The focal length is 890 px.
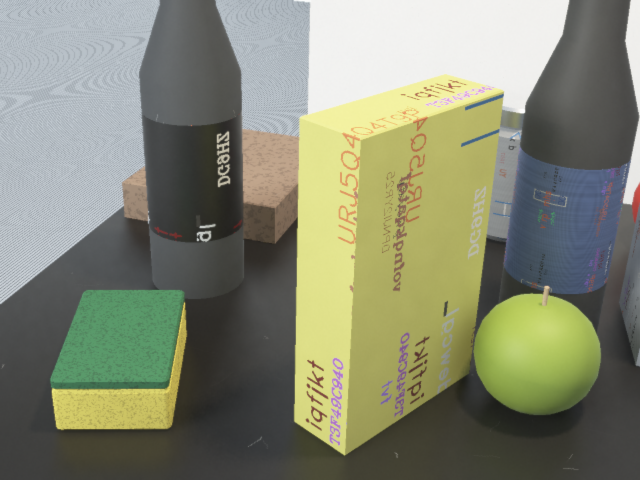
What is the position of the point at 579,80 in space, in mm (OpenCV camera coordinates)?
(132, -81, 454)

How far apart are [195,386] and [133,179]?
225mm

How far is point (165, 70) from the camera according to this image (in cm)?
50.0

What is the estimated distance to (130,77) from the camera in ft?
12.386

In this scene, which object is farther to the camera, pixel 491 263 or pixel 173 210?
pixel 491 263

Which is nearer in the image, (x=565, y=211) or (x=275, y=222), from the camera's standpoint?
(x=565, y=211)

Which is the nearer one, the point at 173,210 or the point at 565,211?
the point at 565,211

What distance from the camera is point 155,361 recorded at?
1.460 ft

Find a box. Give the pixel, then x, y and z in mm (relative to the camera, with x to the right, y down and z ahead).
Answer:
[390,252], at (32, 6, 401)

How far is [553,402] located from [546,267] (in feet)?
0.281

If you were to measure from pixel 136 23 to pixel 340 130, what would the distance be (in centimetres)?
450.4

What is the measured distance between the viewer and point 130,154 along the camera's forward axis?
9.809ft

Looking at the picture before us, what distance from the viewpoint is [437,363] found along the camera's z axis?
0.467 m

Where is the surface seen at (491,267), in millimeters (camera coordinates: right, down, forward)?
(117, 19, 610)

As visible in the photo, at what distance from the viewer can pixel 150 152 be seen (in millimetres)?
528

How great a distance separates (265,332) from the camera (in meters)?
0.529

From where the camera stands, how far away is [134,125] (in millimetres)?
3245

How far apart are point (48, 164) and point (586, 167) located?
8.667 feet
